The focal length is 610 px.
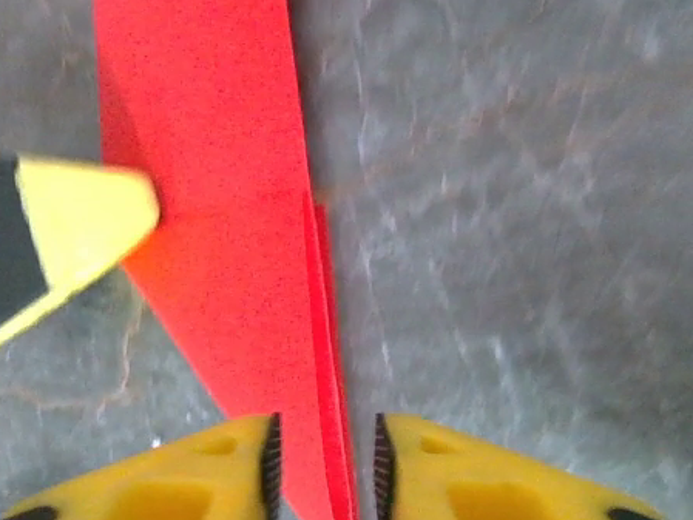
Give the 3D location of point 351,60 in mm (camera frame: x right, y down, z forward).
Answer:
(1, -49, 144)

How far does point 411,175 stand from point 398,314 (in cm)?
3.2

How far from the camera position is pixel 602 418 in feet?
0.378

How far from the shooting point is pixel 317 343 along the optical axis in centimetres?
14.6

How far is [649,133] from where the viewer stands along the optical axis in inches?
4.26

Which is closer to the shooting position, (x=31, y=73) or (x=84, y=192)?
(x=84, y=192)

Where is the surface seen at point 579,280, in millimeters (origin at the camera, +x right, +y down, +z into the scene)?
(44, 4, 116)

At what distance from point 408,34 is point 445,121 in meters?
0.023

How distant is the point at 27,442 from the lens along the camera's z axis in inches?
9.36

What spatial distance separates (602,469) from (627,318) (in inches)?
1.13

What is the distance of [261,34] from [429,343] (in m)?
0.086

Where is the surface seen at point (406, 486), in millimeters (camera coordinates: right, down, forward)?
(7, 27, 73)

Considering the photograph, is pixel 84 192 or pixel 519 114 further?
pixel 84 192

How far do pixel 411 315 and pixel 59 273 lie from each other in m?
0.090

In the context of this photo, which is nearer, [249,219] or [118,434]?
[249,219]

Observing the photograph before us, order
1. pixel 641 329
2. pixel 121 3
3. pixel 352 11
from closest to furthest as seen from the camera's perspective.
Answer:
pixel 641 329
pixel 352 11
pixel 121 3

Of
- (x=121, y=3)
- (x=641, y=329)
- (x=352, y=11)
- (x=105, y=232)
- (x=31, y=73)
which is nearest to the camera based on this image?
(x=641, y=329)

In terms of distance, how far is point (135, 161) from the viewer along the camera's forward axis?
0.189m

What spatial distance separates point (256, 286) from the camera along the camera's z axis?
0.156 m

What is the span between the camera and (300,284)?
0.147 meters

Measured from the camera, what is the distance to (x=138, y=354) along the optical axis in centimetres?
19.5

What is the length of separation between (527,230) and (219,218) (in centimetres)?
8.3

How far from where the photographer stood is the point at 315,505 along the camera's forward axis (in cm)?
14.7
